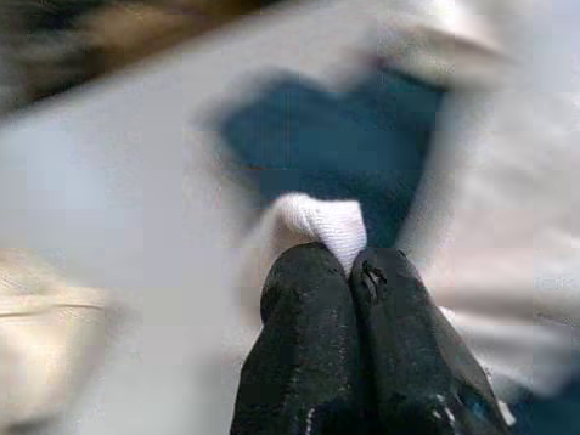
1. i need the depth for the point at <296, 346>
62 millimetres
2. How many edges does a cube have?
12 edges
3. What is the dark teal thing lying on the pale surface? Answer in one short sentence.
It looks like a piece of teal fabric.
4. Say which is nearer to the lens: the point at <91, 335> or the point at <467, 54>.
The point at <467, 54>
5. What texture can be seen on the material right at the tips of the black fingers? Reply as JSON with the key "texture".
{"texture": "ribbed"}
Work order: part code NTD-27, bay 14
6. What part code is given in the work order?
NTD-27
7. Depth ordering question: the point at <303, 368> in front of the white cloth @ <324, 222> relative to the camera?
Yes
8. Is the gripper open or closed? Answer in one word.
Closed
